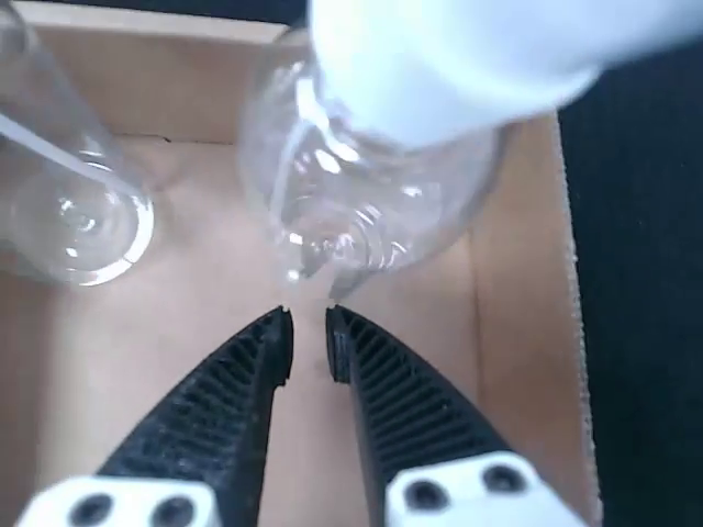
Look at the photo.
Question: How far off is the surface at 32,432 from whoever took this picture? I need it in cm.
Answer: 14.1

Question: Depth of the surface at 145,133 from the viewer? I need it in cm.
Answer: 15.4

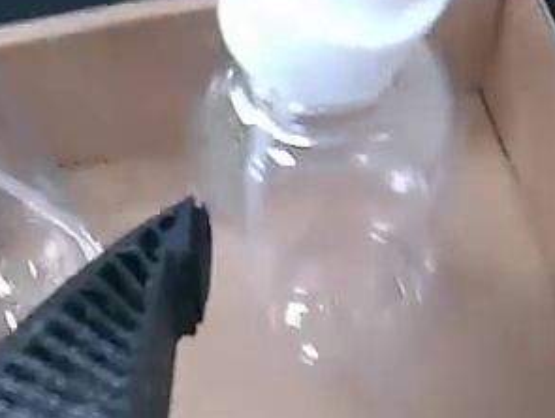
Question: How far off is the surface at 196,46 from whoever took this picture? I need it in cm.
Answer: 18.6

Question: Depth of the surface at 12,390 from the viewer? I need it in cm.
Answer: 9.3

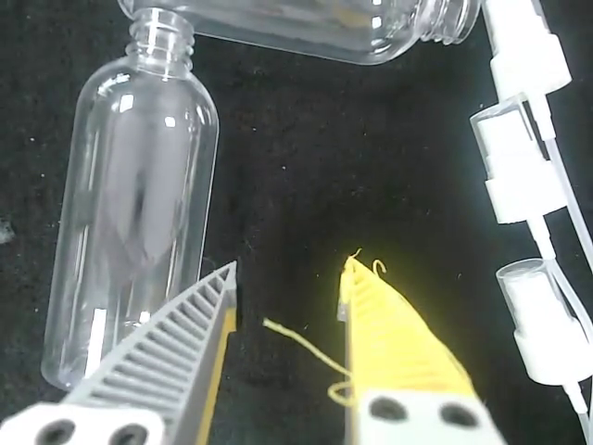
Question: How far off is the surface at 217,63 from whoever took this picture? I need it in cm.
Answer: 15.7

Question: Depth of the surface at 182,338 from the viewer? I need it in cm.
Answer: 9.7

